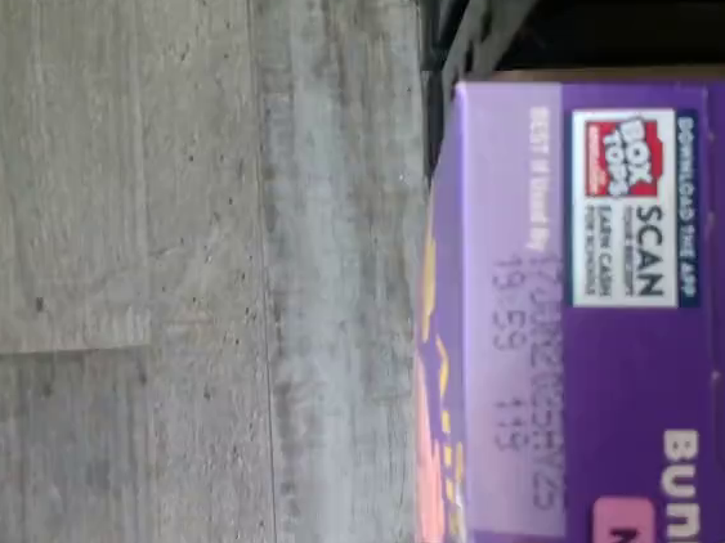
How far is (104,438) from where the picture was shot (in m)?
0.387

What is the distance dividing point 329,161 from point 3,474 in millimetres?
222

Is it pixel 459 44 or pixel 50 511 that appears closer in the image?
pixel 459 44

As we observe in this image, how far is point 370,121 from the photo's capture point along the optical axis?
39.8 cm

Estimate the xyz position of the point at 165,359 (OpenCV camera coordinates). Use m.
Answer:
(-0.098, 0.044, 0.389)

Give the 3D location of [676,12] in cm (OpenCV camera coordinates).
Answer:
(10.8, -8.9, 26.8)

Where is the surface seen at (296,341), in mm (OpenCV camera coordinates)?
(-33, 35, 392)

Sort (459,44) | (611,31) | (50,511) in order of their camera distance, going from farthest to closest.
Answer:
(50,511)
(459,44)
(611,31)

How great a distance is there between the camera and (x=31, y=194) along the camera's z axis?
391 millimetres

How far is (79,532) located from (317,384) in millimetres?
136

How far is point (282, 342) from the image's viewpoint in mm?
392

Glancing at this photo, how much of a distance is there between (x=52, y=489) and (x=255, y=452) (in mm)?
100

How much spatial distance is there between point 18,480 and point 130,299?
0.103 m

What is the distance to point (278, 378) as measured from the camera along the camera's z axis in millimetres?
391

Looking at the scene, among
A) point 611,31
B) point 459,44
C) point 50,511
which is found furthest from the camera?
point 50,511

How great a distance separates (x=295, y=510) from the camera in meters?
0.389

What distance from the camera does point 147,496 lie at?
1.268 feet

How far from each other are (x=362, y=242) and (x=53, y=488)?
19.4 cm

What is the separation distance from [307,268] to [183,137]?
0.297ft

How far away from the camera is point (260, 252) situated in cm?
39.3

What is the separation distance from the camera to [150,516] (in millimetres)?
386

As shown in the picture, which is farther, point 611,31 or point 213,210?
point 213,210

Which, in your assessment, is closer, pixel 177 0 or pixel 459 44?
pixel 459 44
